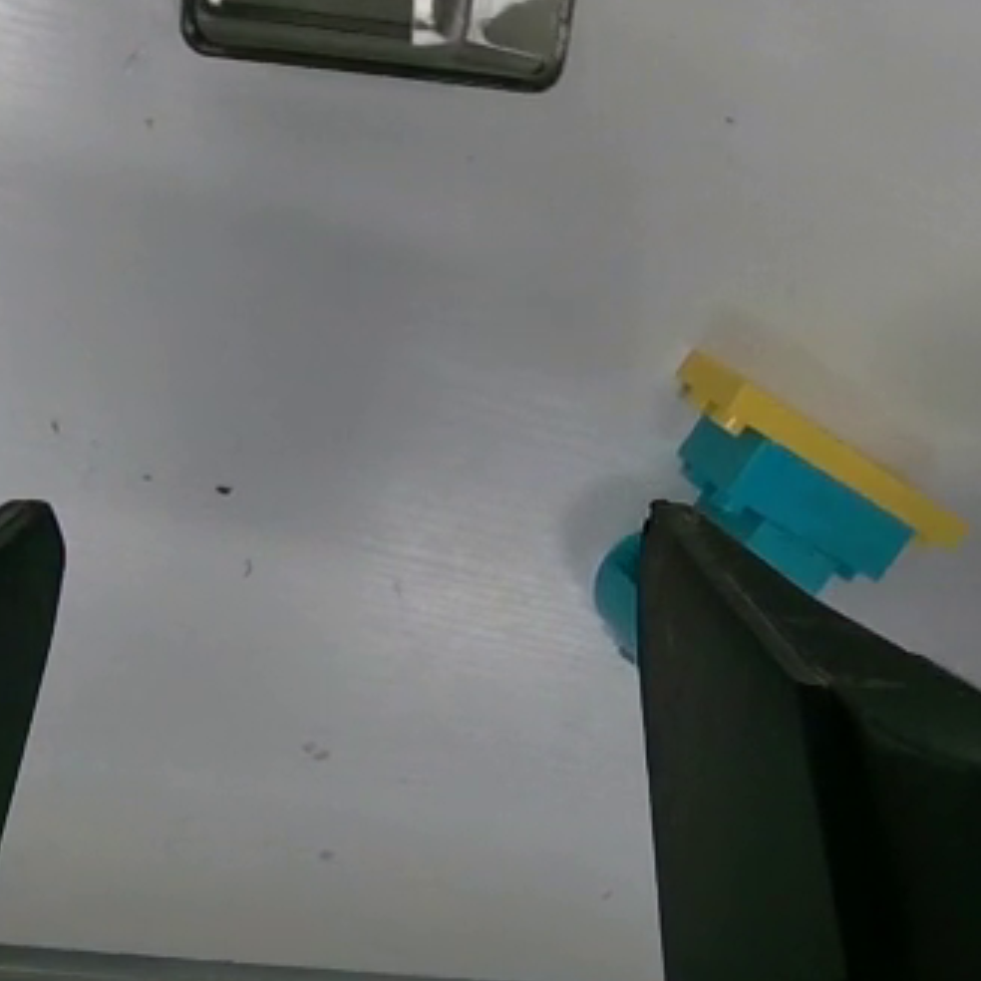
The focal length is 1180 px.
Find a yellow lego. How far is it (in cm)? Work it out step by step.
Pixel: (713, 390)
Opposite edges: (681, 368), (952, 543)
Span in the image = sqrt((952 - 681)**2 + (543 - 368)**2) = 323 px
Actual span ~ 9.8 cm
Depth = focal length * actual span / span in the image = 1180 * 9.8 / 323 = 35.8 cm
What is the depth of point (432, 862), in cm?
38.8
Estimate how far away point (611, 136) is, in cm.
32.0
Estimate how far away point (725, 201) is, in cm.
33.3
